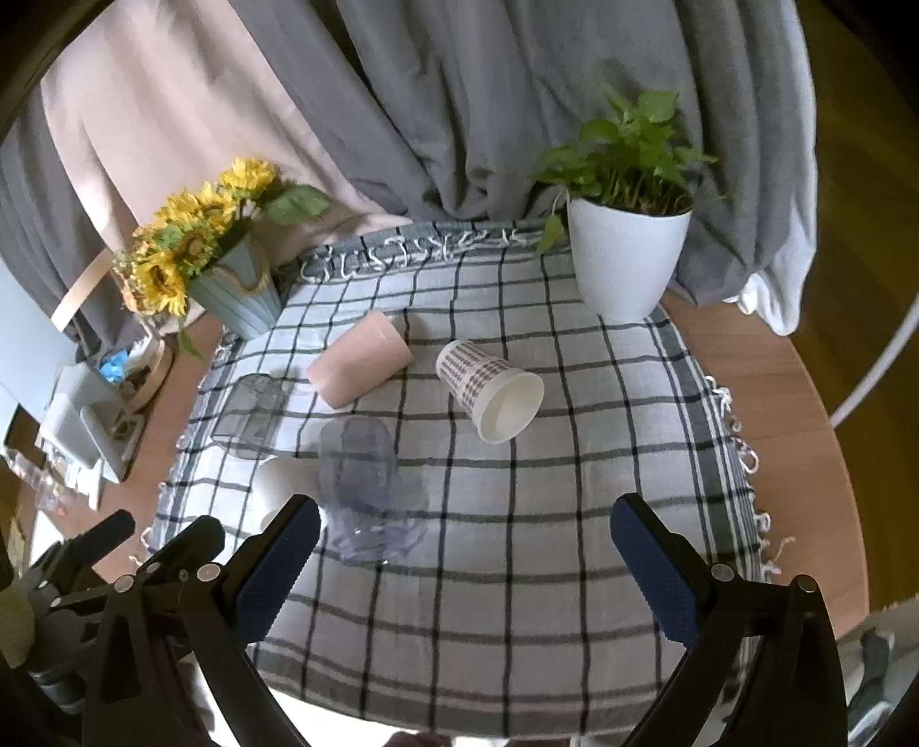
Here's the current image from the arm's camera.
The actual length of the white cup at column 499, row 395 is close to 10.4 cm.
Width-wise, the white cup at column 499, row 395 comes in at 5.9 cm.
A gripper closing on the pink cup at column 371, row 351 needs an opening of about 6.7 cm.
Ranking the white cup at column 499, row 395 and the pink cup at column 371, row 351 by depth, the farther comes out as the pink cup.
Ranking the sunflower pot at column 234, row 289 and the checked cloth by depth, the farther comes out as the sunflower pot.
